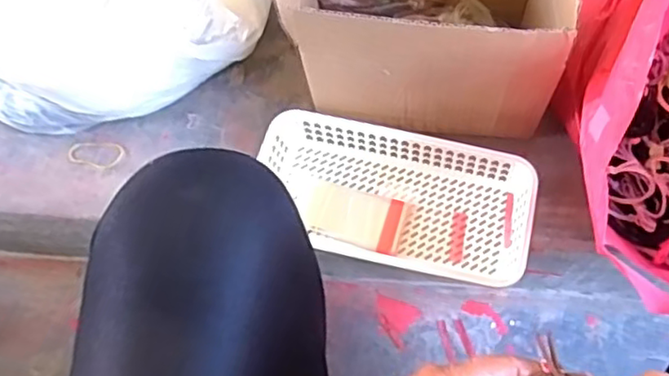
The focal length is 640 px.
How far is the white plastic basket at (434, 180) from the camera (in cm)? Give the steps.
Edge pixels: (257, 157), (535, 215)
Real span ≈ 28.1 cm
Apparent span = √((535 − 257)² + (215 − 157)²) = 284 px
Distance = focal length × real span / apparent span = 640 × 28.1 / 284 = 63.3 cm
